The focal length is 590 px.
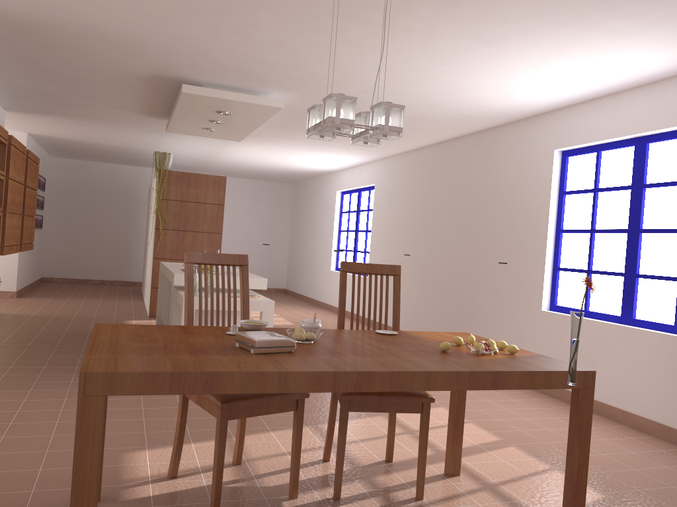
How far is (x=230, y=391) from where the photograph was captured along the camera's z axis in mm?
1748

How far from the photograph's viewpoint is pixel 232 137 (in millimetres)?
7074

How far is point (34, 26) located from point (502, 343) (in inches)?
147

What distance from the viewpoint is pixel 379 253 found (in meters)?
8.60

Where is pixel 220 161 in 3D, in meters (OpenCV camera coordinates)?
(-2.09, -1.63, 10.39)

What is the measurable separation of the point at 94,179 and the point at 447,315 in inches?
331

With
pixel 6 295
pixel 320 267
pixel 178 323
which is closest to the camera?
pixel 178 323

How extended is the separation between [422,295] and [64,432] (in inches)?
189

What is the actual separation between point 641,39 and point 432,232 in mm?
3880

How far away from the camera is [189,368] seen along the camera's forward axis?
174 cm

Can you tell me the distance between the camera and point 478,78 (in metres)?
4.47

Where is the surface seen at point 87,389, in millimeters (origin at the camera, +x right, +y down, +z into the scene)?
(-690, 376, 1613)

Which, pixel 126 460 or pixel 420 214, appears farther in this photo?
pixel 420 214

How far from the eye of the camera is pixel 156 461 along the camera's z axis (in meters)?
2.91

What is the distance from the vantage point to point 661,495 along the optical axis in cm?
297

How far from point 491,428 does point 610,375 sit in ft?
3.86

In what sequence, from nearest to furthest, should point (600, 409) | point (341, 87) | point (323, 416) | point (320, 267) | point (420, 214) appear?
1. point (323, 416)
2. point (600, 409)
3. point (341, 87)
4. point (420, 214)
5. point (320, 267)

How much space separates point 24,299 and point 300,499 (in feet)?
25.2

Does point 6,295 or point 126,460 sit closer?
point 126,460

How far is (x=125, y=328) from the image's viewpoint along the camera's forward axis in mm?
2377

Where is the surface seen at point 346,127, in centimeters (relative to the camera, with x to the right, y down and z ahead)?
(3, -47, 219)

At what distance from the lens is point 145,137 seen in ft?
27.6

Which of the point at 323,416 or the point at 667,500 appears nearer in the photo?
the point at 667,500
